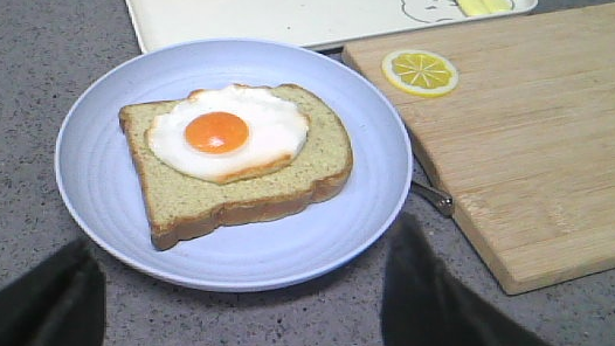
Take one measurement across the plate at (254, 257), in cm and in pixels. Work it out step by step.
Real size ≈ 21.5 cm
Opposite edges: (55, 165), (410, 165)
Size in pixels = 410 - 55 = 355 px
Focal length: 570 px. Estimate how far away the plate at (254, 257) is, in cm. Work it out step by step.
Distance = focal length * real size / size in pixels = 570 * 21.5 / 355 = 34.5 cm
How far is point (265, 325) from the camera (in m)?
0.304
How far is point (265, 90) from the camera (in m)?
0.398
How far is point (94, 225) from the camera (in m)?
0.322
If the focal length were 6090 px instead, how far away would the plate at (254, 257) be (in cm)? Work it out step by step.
Distance = focal length * real size / size in pixels = 6090 * 21.5 / 355 = 368.8 cm
